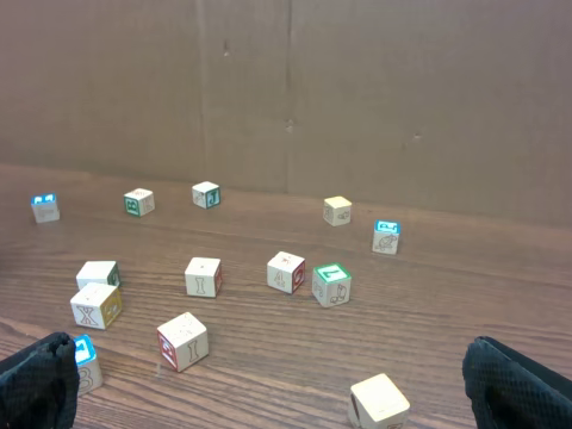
Q: If you number the objects in this photo along a horizontal line so that the white cube seen at (184, 343) gets a larger number than the pale yellow cube seen at (337, 206), do you start counting from the left or right?
A: right
Q: If you stuck a marker halfway between the white cube seen at (184, 343) and the pale yellow cube seen at (337, 206), which side of the marker would the pale yellow cube seen at (337, 206) be on, left or right?
A: right
